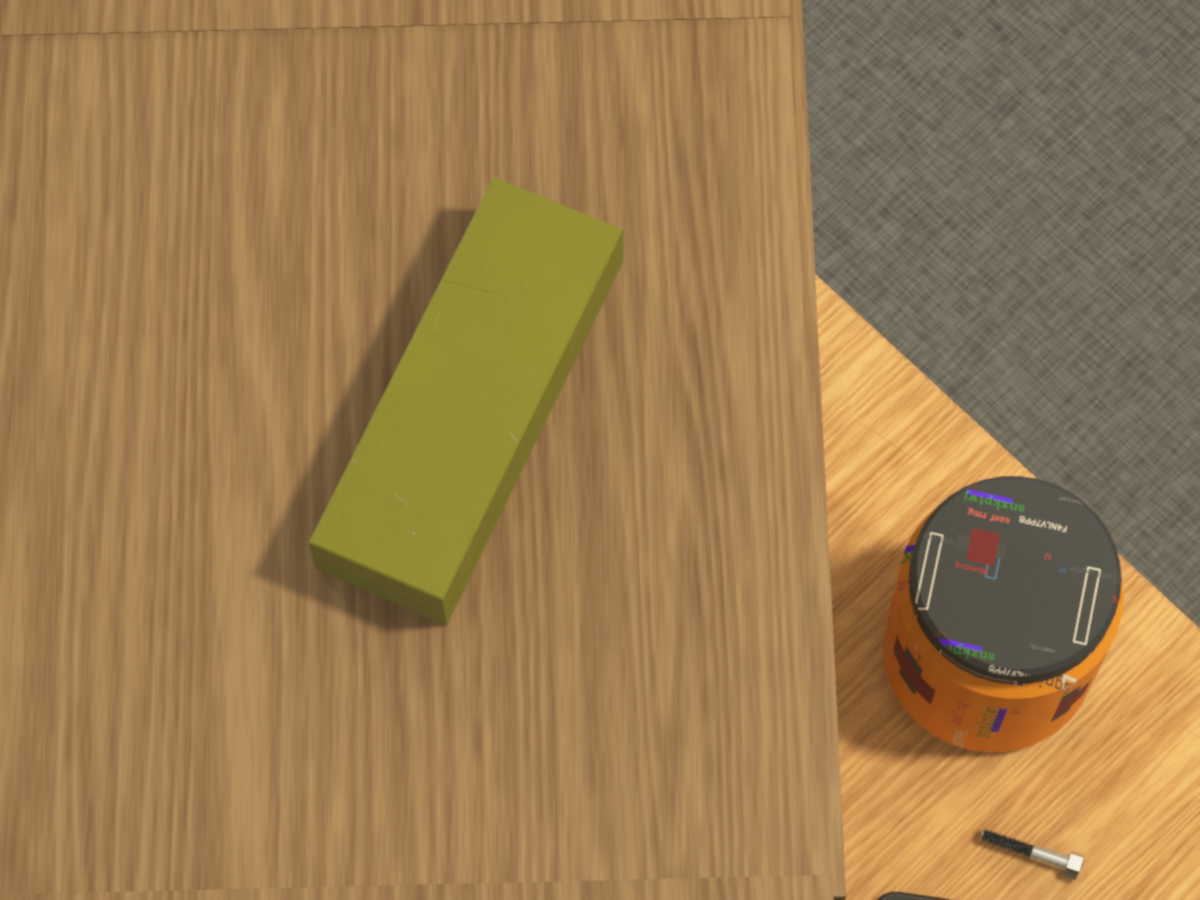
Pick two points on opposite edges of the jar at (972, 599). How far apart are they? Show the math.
True size ≈ 8.1 cm
Edges: (900, 565), (1102, 661)
Size in the image = √((1102 - 900)² + (661 - 565)²) = 224 px
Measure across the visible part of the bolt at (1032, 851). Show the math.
True size ≈ 4.0 cm
Edges: (981, 834), (1081, 868)
Size in the image = √((1081 - 981)² + (868 - 834)²) = 106 px
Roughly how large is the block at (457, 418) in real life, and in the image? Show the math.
True size ≈ 12.2 cm
Edges: (373, 593), (561, 204)
Size in the image = √((561 - 373)² + (593 - 204)²) = 432 px
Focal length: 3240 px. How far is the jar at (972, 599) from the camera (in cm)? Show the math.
Depth = focal length · true size / size in the image = 3240 · 8.1 / 224 = 117.2 cm
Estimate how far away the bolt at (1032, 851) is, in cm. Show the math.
Depth = focal length · true size / size in the image = 3240 · 4.0 / 106 = 122.3 cm
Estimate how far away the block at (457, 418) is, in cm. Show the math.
Depth = focal length · true size / size in the image = 3240 · 12.2 / 432 = 91.5 cm
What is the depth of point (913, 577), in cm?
117.8
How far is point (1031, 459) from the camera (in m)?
2.03
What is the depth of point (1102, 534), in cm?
118.2
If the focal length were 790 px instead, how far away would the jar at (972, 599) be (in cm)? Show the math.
Depth = focal length · true size / size in the image = 790 · 8.1 / 224 = 28.6 cm
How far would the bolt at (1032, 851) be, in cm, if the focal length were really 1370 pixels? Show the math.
Depth = focal length · true size / size in the image = 1370 · 4.0 / 106 = 51.7 cm
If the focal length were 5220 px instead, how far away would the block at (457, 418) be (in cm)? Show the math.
Depth = focal length · true size / size in the image = 5220 · 12.2 / 432 = 147.4 cm
